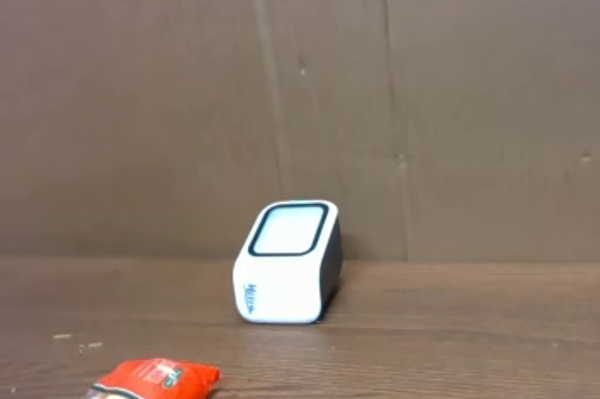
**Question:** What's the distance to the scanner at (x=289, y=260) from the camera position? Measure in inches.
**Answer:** 21 in.

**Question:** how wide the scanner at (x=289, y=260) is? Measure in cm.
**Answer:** 11 cm

